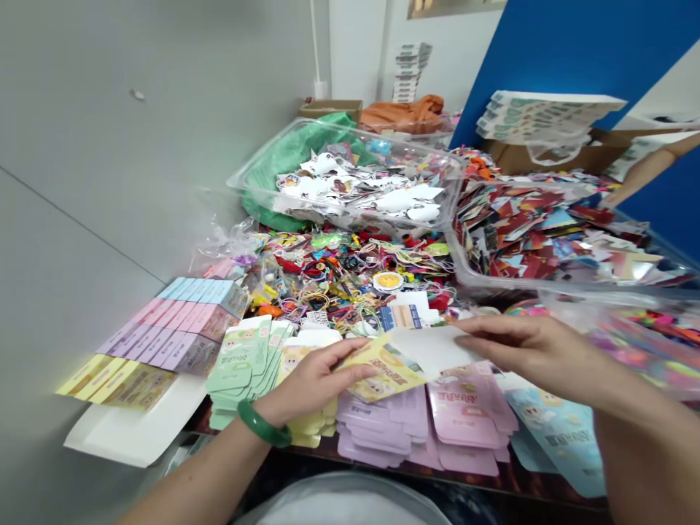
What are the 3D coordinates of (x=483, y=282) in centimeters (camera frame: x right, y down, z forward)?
(21.1, 4.4, 39.9)

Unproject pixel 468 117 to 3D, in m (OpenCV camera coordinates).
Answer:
(0.460, -0.768, 1.009)

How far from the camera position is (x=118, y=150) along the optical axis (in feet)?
3.172

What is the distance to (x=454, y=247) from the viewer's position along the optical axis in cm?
45.3

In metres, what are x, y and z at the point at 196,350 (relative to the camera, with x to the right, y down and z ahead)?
(-0.234, 0.177, 0.314)

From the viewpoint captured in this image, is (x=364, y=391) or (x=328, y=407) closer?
(x=364, y=391)

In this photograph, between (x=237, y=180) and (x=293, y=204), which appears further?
(x=293, y=204)

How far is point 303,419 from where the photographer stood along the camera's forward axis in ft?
0.934

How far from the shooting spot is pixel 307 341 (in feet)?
1.152

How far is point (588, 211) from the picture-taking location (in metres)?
0.566

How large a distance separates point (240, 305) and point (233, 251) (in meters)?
0.169

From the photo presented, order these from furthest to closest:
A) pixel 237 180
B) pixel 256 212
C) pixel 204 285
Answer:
pixel 256 212 > pixel 237 180 > pixel 204 285

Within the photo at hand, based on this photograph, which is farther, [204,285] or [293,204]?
[293,204]

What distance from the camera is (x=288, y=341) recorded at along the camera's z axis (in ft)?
1.161

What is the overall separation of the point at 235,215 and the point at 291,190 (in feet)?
0.601

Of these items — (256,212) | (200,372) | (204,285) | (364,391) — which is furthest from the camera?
(256,212)

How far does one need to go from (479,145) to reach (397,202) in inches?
35.42

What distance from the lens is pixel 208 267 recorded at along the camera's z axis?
483 mm

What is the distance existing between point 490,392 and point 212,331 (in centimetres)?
41.3

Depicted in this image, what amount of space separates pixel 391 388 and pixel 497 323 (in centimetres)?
14.6

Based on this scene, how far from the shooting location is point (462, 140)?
1.087 m

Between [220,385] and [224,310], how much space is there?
149 millimetres

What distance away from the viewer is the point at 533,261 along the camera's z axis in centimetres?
44.3
